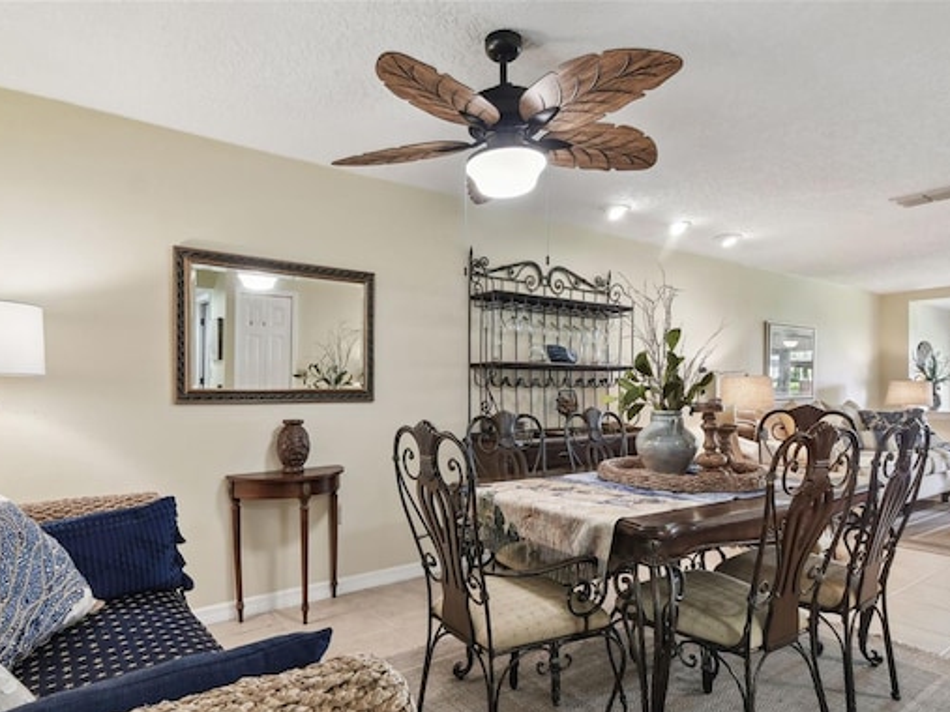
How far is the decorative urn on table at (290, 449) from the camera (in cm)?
321.7
